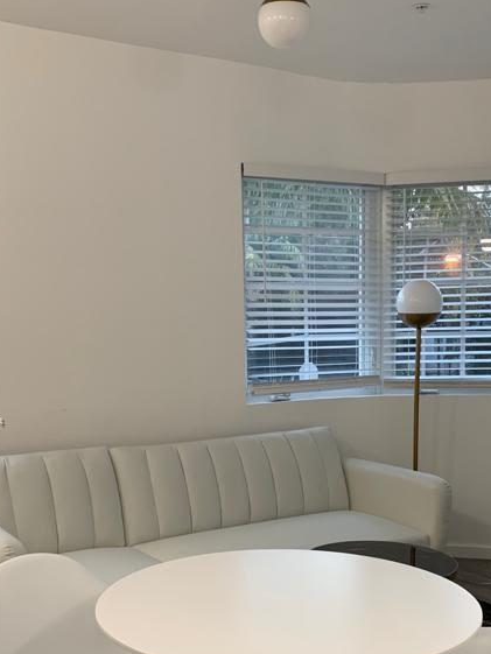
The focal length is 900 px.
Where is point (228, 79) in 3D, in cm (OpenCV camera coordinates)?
(-8, -118, 449)

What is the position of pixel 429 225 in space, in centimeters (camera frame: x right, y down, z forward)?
(101, -55, 499)

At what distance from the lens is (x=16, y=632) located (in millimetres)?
2054

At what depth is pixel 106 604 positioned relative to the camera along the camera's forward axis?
2.03 metres

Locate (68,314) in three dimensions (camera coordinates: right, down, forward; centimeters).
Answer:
(-79, -5, 407)

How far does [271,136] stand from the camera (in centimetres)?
463

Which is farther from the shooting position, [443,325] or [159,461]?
[443,325]

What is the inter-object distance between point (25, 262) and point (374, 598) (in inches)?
97.0

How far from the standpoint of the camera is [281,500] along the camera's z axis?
4149mm

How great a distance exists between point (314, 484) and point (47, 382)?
4.38 ft

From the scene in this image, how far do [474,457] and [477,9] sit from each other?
231 cm

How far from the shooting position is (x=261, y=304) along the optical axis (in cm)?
468

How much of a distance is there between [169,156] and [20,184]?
0.73 m

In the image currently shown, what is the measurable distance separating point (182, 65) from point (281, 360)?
59.8 inches

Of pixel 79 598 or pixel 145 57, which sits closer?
pixel 79 598

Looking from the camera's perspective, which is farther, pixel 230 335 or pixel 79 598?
pixel 230 335

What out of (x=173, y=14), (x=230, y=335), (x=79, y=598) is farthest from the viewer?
(x=230, y=335)

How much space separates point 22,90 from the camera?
398 centimetres

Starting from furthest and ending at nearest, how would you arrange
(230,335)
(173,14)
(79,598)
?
(230,335) > (173,14) > (79,598)

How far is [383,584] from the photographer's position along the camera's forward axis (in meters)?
2.17

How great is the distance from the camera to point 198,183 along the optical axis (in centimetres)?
442

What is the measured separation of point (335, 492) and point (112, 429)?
1118 millimetres

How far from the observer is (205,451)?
4087 millimetres
